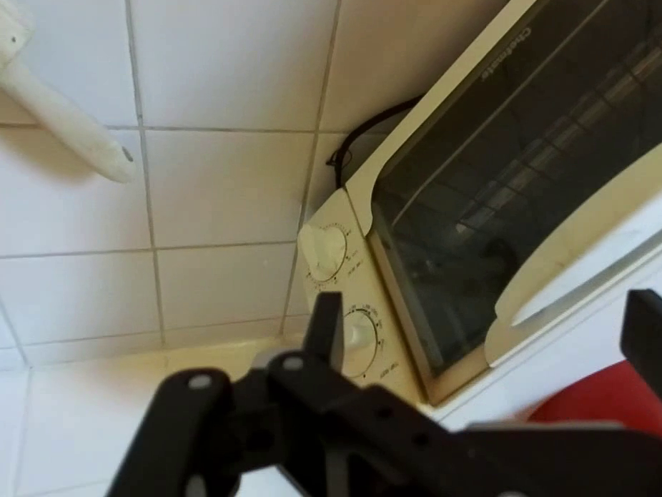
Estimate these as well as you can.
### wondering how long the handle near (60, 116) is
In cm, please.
8.6 cm

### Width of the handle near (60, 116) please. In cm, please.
1.8 cm

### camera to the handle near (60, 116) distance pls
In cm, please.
26.5 cm

